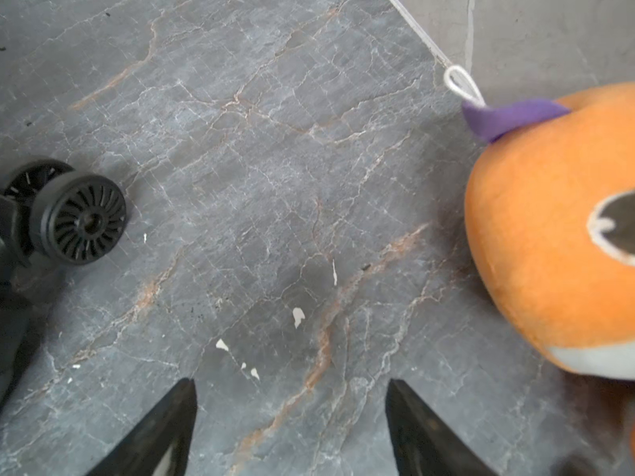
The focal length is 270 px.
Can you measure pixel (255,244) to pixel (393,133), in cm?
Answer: 13
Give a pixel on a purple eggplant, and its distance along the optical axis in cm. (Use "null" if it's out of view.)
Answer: null
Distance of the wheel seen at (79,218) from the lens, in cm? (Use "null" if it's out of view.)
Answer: 14
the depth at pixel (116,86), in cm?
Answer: 21
